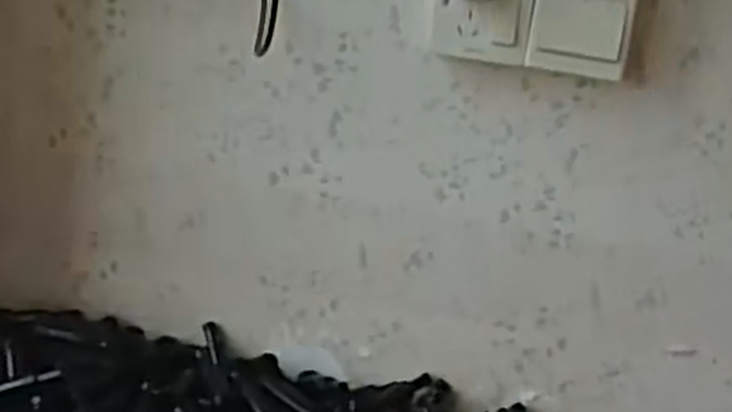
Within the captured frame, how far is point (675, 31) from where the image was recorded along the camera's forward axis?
2.519 ft

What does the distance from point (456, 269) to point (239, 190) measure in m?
0.223

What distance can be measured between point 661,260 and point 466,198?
0.633ft

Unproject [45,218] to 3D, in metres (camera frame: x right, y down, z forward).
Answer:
(-0.310, 0.012, 0.903)

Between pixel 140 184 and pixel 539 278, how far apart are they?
0.398 m

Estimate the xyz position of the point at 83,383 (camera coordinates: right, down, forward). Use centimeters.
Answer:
(-23.7, 15.0, 78.4)

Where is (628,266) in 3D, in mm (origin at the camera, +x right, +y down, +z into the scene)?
(248, 58, 819)

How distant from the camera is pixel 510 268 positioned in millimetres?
835

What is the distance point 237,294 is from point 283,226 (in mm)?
84

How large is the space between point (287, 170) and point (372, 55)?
13.8 cm

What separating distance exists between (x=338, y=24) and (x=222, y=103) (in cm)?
13.5

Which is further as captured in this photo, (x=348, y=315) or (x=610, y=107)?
(x=348, y=315)

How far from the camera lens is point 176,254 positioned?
0.898 meters

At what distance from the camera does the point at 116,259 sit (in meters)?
0.906

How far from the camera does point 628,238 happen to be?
81.2cm

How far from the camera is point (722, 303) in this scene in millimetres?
808

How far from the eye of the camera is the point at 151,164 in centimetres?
88.6

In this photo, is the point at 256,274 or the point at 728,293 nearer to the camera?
the point at 728,293

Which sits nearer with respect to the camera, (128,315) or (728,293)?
(728,293)

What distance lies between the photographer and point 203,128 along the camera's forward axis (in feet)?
2.854

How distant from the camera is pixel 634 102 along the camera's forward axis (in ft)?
2.583
